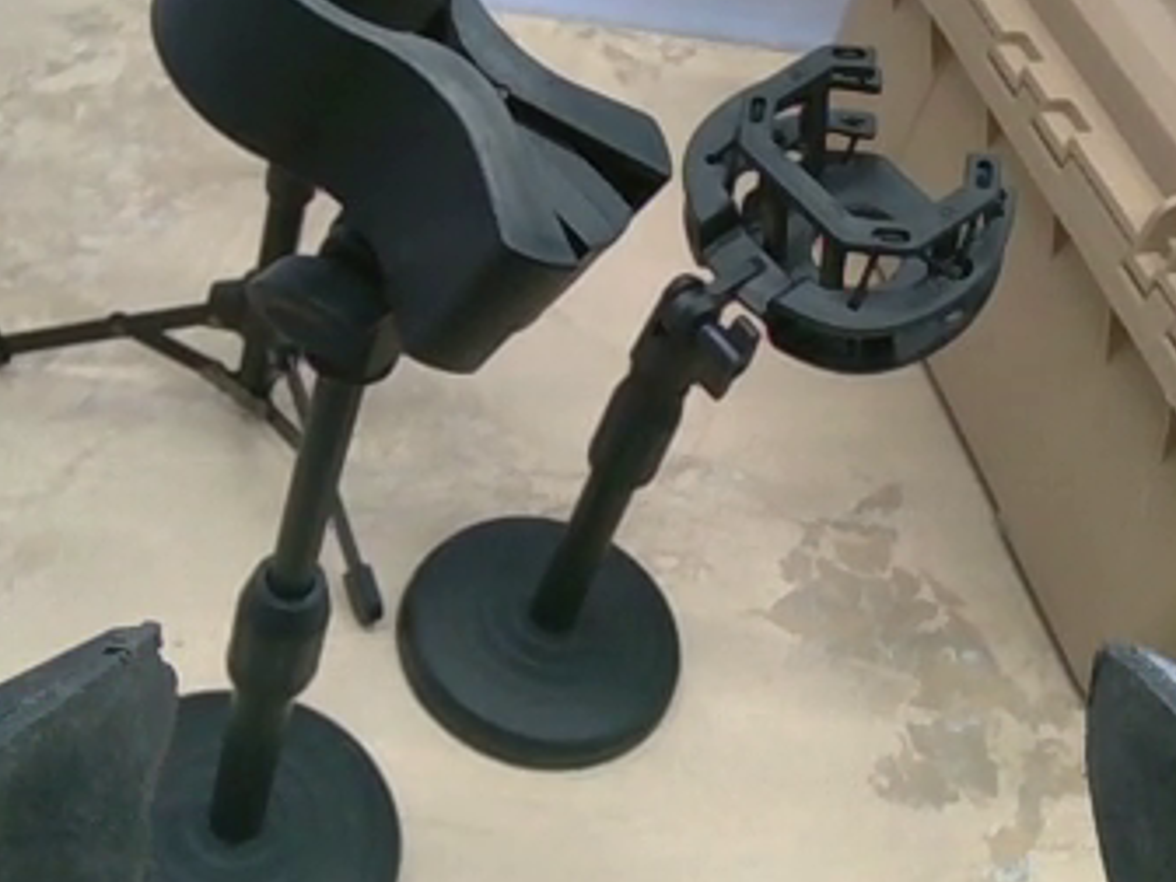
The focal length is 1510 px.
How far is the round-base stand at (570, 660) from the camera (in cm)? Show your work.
Real span: about 10.7 cm
Edges: (411, 581), (665, 708)
Span in the image = sqrt((665 - 411)^2 + (708 - 581)^2) = 284 px
Depth = focal length * real span / span in the image = 1510 * 10.7 / 284 = 56.9 cm
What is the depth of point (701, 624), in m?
0.619
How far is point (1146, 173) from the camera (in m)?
0.599
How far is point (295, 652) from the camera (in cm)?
39.5
